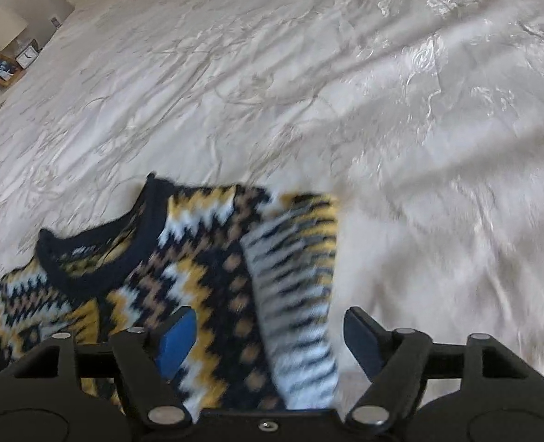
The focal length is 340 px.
How far is the point at <217, 308> from me, looking through this camera in millimetres? No need to be exact. Answer in a sentence.
Answer:
The point at <217, 308> has a depth from the camera of 227 millimeters.
How far is the point at <137, 158> from me, looking through this camera in millimetres? No need to be exact. Answer in a sentence.
Answer:
The point at <137, 158> has a depth from the camera of 358 millimeters.
How far is the point at <319, 118> from me, looking through this camera in millimetres? No need to be exact. Answer in a sentence.
Answer:
The point at <319, 118> has a depth from the camera of 290 millimeters.
How far is the point at <88, 3> from me, looking through this camera in millimetres? No need to be exact. Answer in a sentence.
Answer:
The point at <88, 3> has a depth from the camera of 1045 millimeters.
How far is the point at <261, 207> from me, looking through this camera in millimetres? No need to be exact. Answer in a sentence.
Answer:
The point at <261, 207> has a depth from the camera of 259 millimeters.
How far is the point at <90, 171> from me, looking through this camera in millimetres? No need to be exact. Answer in a sentence.
Answer:
The point at <90, 171> has a depth from the camera of 387 millimeters.
